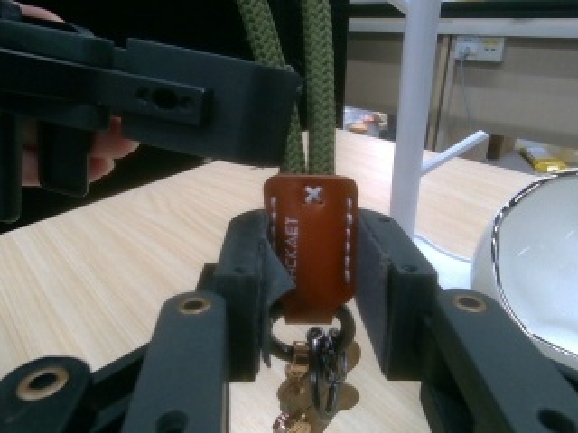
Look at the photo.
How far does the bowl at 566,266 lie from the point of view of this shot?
around 0.219 m
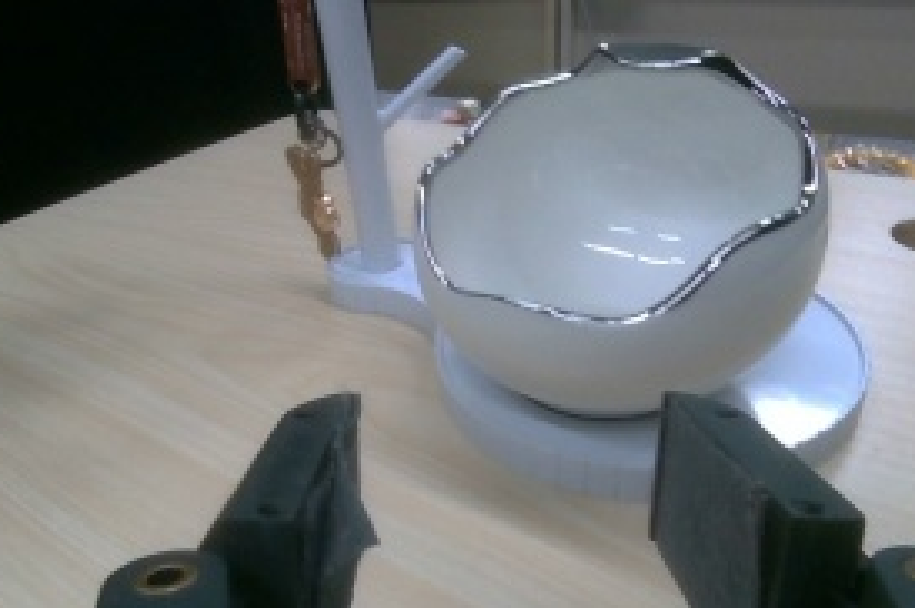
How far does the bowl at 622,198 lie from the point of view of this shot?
around 0.285 m
